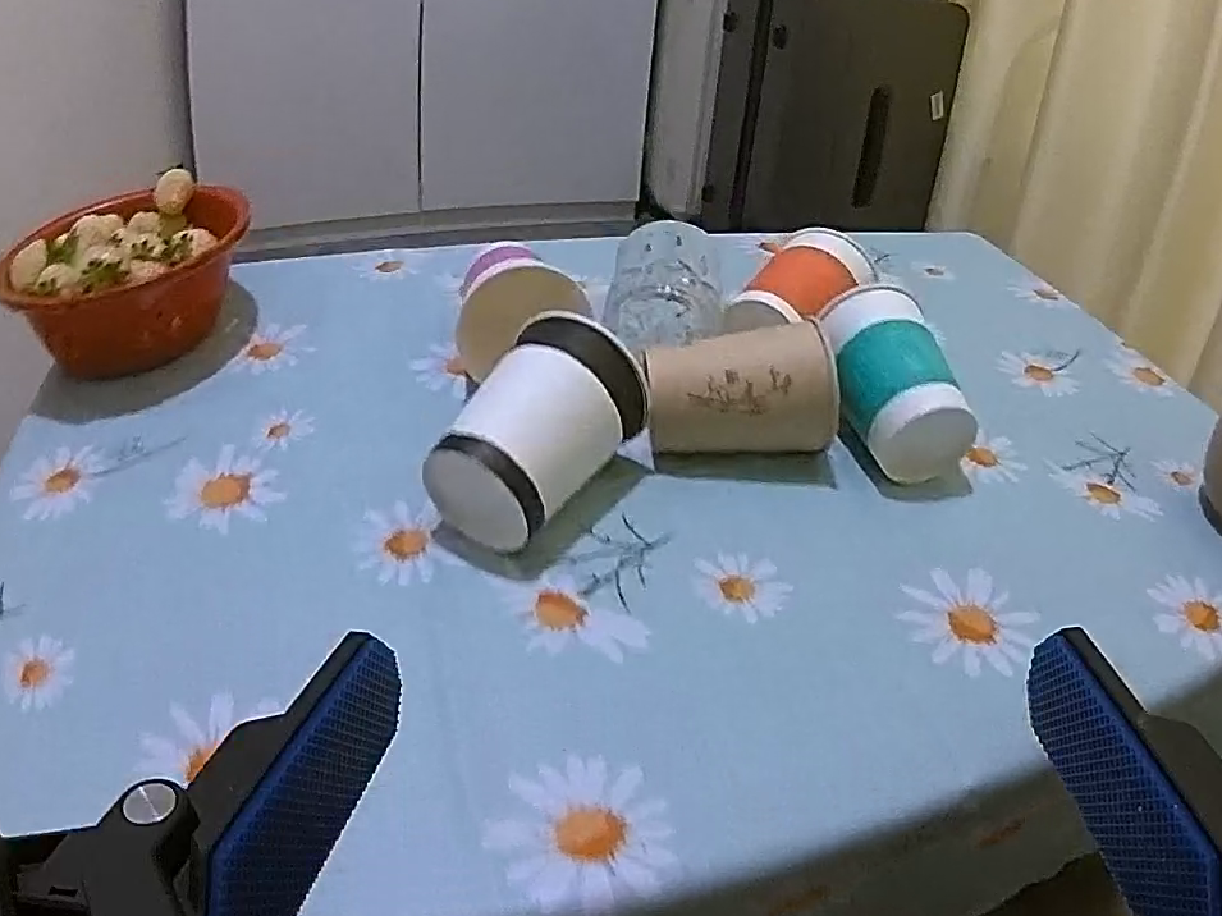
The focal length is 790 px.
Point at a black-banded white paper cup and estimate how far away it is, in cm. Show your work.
Position in the image: (555, 410)
Edges: (444, 517), (619, 342)
Apparent size = sqrt((619 - 444)^2 + (517 - 342)^2) = 247 px
Physical size ≈ 10.9 cm
Depth = focal length * physical size / apparent size = 790 * 10.9 / 247 = 34.9 cm
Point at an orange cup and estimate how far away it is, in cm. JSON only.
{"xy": [818, 265], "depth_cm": 47.1}
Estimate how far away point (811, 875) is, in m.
0.236
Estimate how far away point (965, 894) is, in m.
0.357
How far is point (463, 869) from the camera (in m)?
0.207
